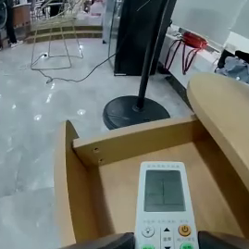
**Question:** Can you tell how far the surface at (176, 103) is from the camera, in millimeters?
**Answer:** About 1108 mm.

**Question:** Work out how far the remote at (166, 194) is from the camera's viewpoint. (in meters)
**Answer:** Looks like 0.091 m.

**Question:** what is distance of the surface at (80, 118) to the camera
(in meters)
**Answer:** 0.869 m.

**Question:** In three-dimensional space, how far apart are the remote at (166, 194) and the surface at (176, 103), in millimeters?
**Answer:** ~1111 mm

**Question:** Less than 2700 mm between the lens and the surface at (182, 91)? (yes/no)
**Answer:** yes

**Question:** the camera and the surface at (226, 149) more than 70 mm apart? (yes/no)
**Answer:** yes

